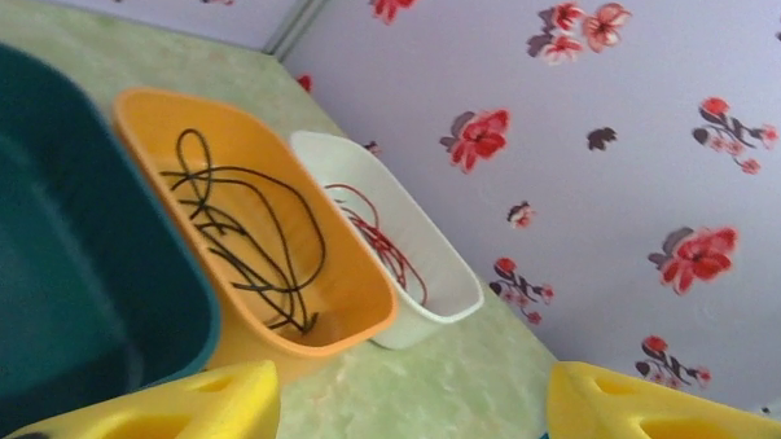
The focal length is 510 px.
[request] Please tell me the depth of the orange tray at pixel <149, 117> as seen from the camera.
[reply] 391 mm
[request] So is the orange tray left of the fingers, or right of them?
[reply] left
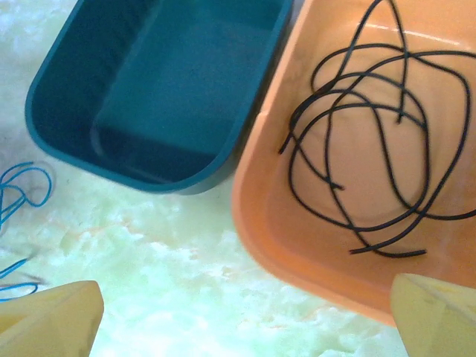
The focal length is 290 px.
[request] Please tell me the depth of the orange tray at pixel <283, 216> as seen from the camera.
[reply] 226 mm
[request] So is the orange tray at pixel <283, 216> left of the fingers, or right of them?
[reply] right
